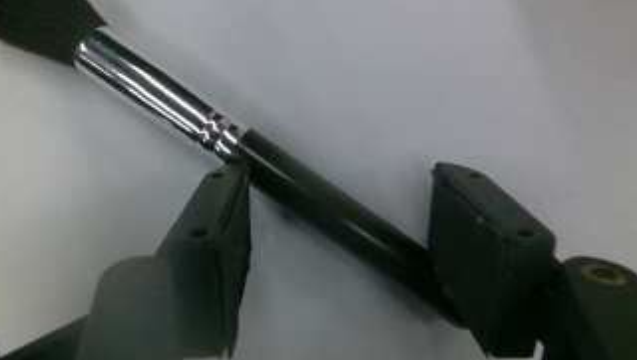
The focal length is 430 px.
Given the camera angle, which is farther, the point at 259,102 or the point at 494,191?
the point at 259,102

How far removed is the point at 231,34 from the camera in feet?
0.375

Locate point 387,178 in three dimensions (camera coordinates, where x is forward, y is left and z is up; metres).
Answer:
(0.115, -0.018, 0.001)

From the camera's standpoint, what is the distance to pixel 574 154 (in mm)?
114

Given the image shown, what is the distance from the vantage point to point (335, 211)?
0.094 meters

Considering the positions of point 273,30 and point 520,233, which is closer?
point 520,233

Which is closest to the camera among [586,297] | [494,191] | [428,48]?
[586,297]

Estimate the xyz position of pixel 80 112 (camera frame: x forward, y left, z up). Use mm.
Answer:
(116, 66, 19)

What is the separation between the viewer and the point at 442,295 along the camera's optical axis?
0.310 feet

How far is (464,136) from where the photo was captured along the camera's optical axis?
114mm

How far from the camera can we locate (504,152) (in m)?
0.114

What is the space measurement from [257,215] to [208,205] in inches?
1.66

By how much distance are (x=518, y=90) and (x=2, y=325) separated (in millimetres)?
156

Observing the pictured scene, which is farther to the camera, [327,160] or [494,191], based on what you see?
[327,160]

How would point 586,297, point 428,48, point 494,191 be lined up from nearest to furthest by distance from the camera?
point 586,297, point 494,191, point 428,48

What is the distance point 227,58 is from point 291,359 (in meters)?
0.083

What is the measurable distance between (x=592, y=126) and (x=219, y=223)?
0.100 metres

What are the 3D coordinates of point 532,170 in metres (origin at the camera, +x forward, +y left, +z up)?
(0.115, -0.056, 0.003)

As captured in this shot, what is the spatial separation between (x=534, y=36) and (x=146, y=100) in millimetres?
100

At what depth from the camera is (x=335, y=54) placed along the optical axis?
0.114 meters

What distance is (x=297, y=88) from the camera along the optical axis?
115 millimetres

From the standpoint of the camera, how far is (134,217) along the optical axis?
0.117 m

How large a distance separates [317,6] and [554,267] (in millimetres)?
83
